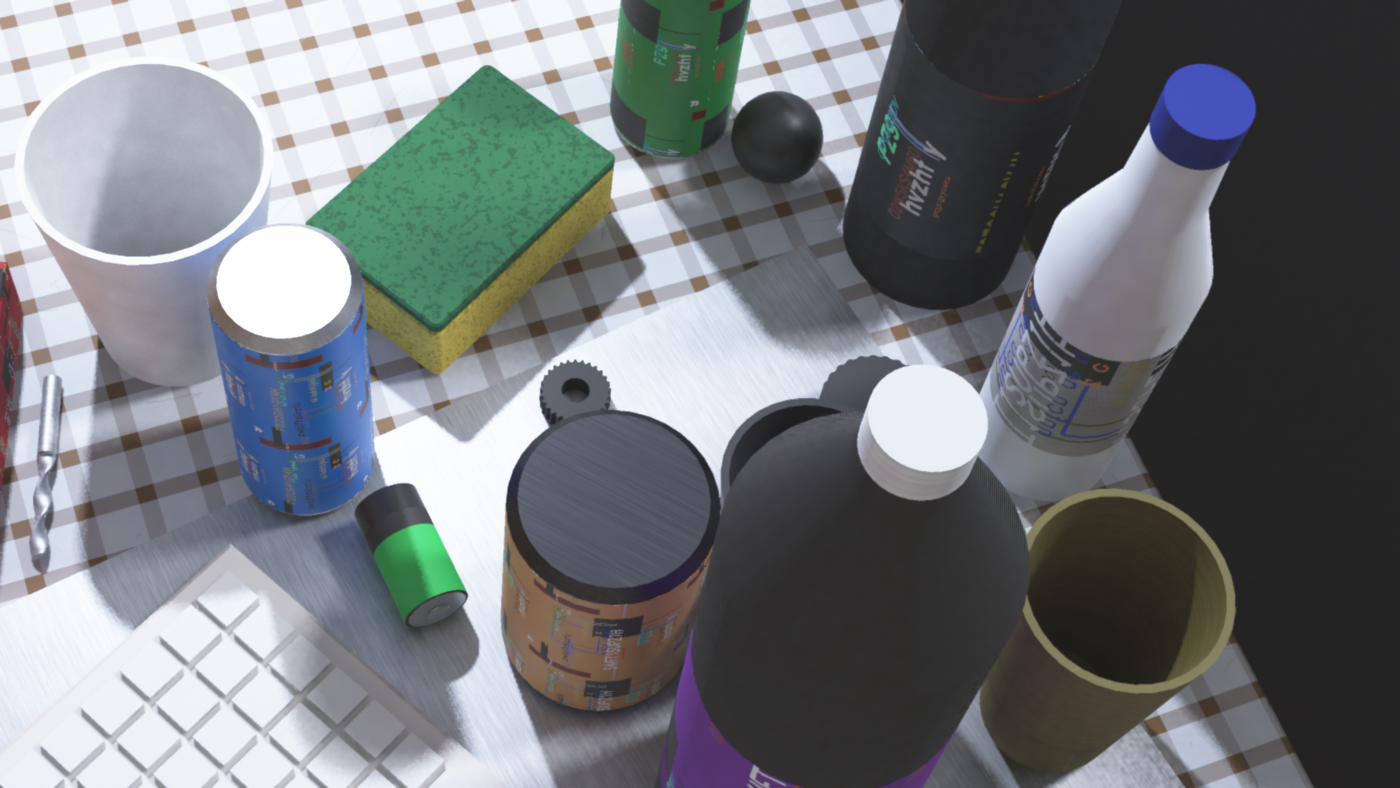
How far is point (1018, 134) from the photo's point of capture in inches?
31.78

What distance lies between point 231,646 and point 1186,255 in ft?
1.221

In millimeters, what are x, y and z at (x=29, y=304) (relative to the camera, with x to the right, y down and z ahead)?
(-273, -36, 876)

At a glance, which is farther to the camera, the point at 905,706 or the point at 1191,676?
the point at 1191,676

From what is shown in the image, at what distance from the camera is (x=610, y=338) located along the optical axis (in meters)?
0.894

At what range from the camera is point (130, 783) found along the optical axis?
766 mm

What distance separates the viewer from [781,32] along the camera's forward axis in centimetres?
98.1

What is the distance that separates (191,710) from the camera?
782 millimetres

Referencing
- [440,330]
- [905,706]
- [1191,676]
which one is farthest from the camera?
[440,330]

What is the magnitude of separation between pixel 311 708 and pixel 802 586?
0.286 m

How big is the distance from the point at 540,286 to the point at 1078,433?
234 millimetres

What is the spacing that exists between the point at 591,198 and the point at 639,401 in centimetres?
8.8

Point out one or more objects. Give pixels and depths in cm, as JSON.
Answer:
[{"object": "cup", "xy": [1110, 620], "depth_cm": 81.3}, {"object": "battery", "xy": [410, 555], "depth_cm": 81.0}]

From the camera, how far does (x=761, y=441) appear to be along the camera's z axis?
784 mm

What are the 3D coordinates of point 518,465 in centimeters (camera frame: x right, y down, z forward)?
(-6.2, 2.5, 74.1)

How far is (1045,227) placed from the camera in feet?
4.941

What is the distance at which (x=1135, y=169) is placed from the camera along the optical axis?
0.719m

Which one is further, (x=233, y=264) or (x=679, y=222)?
(x=679, y=222)
